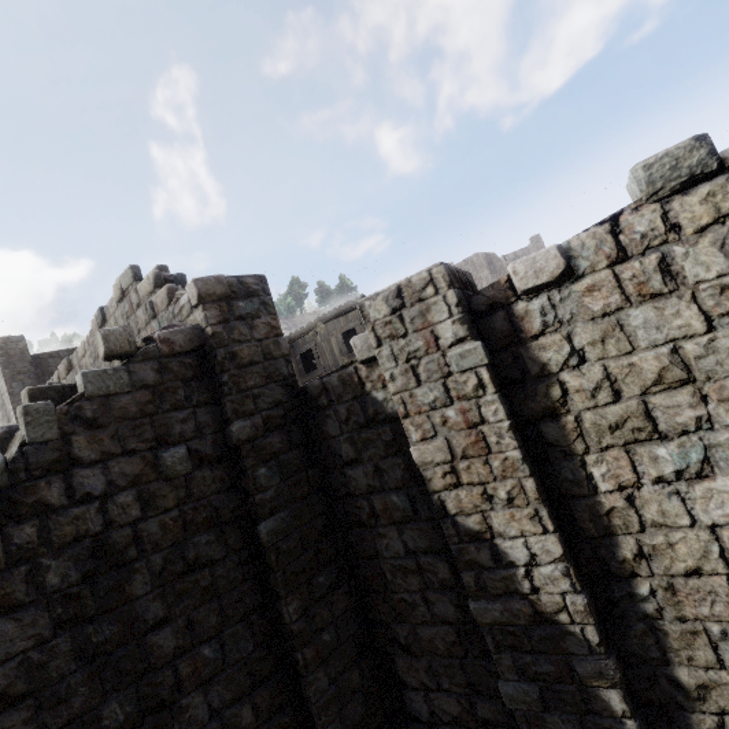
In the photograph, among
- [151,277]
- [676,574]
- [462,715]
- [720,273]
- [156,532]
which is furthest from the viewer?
[151,277]

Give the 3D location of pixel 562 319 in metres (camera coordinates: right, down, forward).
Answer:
(2.24, -0.51, 5.12)

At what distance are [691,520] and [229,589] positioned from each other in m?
5.45

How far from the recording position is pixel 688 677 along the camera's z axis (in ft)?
15.9

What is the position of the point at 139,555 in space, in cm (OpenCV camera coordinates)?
(-272, 230, 517)

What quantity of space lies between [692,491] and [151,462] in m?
6.19

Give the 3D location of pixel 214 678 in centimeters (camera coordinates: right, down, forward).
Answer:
(-186, 387, 535)

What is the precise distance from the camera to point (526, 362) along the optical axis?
534 cm

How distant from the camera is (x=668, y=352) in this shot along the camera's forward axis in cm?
469

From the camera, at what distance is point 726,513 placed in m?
4.58

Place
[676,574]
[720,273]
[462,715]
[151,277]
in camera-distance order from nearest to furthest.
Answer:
[720,273] → [676,574] → [462,715] → [151,277]

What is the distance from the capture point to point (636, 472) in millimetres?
4909

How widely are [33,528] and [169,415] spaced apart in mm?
1902

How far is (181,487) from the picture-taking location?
572cm

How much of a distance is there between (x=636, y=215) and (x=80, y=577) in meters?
7.15

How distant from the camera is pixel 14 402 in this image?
20.2m

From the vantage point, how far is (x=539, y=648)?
516 cm

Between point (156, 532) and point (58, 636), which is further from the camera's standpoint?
point (156, 532)

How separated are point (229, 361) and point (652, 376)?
5284mm

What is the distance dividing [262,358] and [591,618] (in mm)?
5289

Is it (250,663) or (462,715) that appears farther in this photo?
(462,715)

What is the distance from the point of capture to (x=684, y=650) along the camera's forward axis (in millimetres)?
4847

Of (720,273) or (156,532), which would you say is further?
(156,532)
